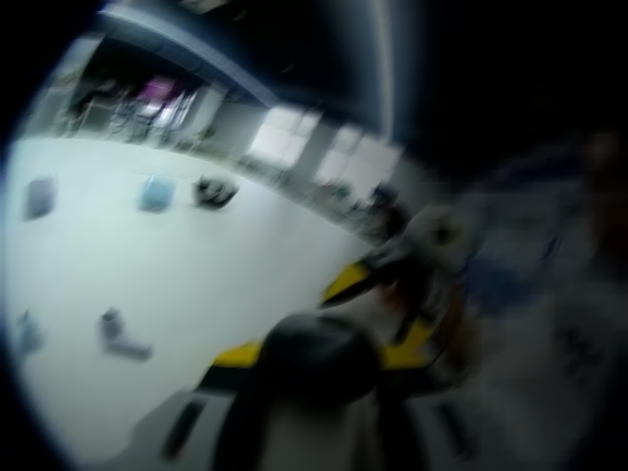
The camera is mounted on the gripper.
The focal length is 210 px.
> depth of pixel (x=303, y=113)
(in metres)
4.58 meters
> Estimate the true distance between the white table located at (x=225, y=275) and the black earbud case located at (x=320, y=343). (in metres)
0.13 meters
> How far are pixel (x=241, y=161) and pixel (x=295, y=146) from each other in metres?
1.38 meters
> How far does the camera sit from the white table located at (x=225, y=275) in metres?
0.18 meters
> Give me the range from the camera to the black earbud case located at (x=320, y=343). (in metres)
0.09 meters
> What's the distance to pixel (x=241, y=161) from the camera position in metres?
4.28 meters
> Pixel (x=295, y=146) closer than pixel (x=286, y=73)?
no
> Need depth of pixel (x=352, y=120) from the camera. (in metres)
4.04 meters
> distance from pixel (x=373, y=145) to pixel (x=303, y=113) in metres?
2.04 meters
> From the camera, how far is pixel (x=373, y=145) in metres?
4.32 meters
